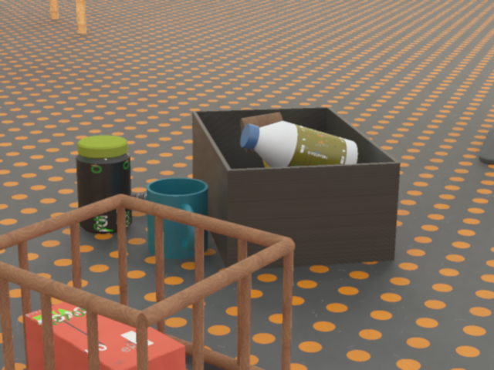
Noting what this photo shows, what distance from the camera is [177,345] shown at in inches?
27.84

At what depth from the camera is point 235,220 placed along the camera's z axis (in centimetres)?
102.6

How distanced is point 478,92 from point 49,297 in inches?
61.14

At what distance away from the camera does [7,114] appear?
178.2 cm

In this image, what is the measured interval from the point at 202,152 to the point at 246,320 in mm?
517

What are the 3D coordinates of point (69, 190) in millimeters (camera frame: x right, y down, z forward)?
(-257, 8, 1323)

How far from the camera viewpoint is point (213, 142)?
112.0cm

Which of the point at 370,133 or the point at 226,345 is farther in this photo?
the point at 370,133

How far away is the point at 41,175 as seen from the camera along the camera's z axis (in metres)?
1.394

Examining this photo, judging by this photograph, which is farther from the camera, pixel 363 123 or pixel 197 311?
pixel 363 123

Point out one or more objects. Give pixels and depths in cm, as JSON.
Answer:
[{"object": "bottle", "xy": [297, 146], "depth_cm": 110.8}]

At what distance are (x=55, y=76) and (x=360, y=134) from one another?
1.176 metres

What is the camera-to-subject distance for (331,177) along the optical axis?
1.032 metres

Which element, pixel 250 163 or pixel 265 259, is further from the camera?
pixel 250 163

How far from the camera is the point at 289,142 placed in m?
1.105

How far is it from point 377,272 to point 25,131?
33.27 inches

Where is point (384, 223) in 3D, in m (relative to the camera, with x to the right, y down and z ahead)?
(0.159, 0.044, 1.062)

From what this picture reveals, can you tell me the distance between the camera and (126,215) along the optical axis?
45.60 inches
